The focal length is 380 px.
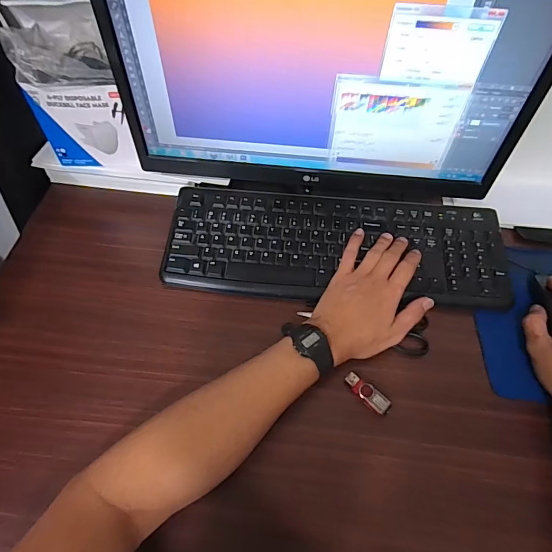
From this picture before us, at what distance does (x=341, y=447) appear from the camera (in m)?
0.39

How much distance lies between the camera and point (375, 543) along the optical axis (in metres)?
0.35

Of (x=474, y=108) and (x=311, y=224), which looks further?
(x=311, y=224)

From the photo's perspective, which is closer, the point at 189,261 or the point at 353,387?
the point at 353,387

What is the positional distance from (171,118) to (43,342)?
296 millimetres

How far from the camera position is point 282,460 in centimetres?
37.5

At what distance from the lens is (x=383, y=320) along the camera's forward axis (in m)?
0.41

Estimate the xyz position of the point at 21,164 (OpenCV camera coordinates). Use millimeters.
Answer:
(-383, -168, 576)

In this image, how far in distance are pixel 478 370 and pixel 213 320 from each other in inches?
12.27

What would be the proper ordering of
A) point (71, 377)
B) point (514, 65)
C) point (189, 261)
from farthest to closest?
point (189, 261)
point (71, 377)
point (514, 65)

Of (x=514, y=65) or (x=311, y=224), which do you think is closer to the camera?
(x=514, y=65)

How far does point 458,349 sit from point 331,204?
244mm

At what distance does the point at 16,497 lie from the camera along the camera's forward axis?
367 millimetres

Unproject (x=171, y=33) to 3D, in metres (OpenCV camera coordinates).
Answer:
(-0.103, -0.239, 0.376)

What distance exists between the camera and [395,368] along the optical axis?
43.2 centimetres

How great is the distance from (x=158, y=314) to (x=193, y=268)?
0.230 feet

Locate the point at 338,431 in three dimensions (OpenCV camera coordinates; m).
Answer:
(0.064, 0.160, 0.394)

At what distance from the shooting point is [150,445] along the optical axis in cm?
31.8

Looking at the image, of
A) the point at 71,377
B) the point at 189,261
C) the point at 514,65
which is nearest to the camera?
the point at 514,65

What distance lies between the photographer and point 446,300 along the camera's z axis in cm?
47.2

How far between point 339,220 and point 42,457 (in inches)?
17.11

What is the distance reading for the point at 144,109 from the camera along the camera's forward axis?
1.420ft

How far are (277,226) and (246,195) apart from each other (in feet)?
0.22
